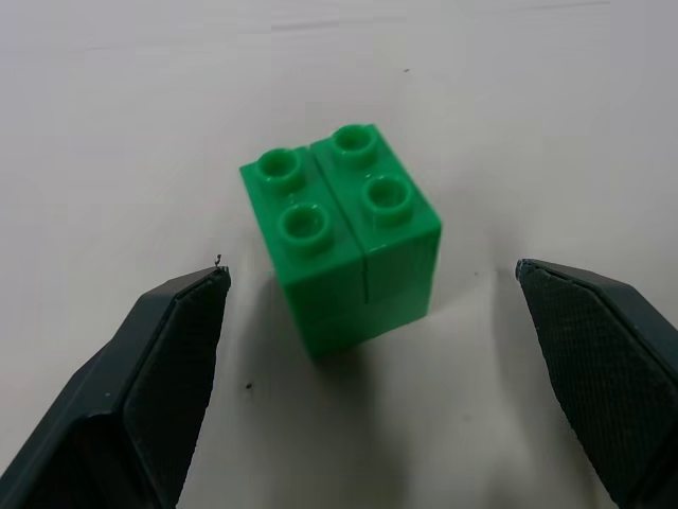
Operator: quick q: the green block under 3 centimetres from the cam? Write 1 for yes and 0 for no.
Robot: 0
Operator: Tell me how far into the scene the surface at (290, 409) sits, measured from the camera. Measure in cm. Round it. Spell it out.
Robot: nine centimetres
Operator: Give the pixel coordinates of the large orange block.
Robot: can't see any large orange block
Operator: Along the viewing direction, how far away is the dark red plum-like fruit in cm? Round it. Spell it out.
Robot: no dark red plum-like fruit visible
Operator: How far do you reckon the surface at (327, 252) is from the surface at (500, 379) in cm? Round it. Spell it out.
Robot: five centimetres
